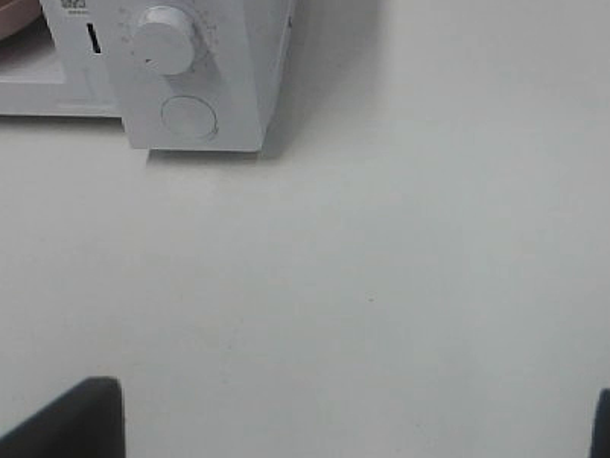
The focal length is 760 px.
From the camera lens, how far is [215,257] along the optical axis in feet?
1.560

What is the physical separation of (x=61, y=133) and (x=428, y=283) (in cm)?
29.6

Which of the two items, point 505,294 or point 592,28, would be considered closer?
point 505,294

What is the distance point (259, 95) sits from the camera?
50.4 centimetres

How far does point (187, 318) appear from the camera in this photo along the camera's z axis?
1.452 ft

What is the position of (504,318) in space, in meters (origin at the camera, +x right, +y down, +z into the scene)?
(0.114, 0.051, 0.426)

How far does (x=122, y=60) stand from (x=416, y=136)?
0.206m

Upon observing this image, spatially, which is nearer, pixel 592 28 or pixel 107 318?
pixel 107 318

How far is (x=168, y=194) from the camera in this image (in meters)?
0.521

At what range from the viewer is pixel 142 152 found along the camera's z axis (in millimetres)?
553

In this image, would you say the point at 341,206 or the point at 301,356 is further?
the point at 341,206

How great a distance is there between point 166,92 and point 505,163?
9.14 inches

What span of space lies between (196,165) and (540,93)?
0.264 meters

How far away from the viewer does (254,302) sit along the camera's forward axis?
447 millimetres

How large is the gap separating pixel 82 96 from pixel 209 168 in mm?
93

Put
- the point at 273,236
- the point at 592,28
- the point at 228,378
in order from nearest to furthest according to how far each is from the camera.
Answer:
the point at 228,378 → the point at 273,236 → the point at 592,28

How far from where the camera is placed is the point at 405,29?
25.53 inches

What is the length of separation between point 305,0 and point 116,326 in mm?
375

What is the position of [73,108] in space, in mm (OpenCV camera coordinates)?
(-157, -82, 537)

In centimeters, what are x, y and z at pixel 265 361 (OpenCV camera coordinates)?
(-2.1, 7.2, 41.7)

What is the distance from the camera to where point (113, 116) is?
535mm

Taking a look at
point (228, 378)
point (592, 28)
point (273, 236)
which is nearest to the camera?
point (228, 378)

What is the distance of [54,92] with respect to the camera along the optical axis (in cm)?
53.4
